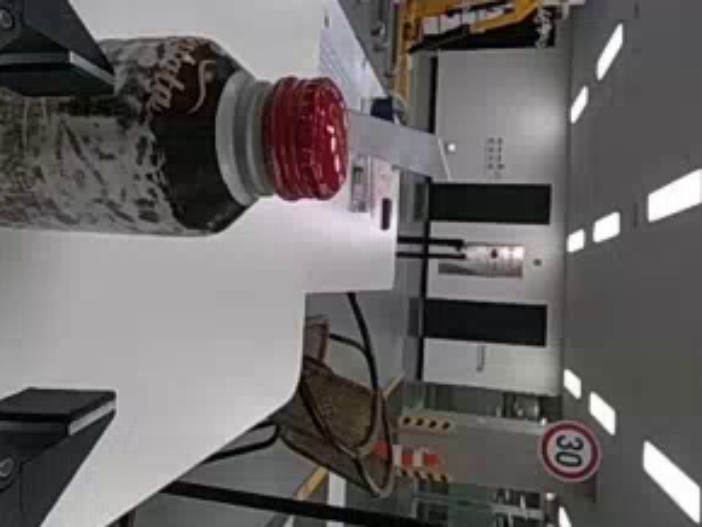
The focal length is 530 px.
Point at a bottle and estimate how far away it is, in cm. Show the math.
Position in the image: (151, 160)
Edges: (135, 39), (135, 233)
Apparent span = 233 − 39 = 194 px
Actual span ≈ 5.9 cm
Depth = focal length × actual span / apparent span = 530 × 5.9 / 194 = 16.1 cm
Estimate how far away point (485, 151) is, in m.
8.227
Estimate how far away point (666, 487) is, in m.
4.028
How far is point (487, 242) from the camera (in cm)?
826.2
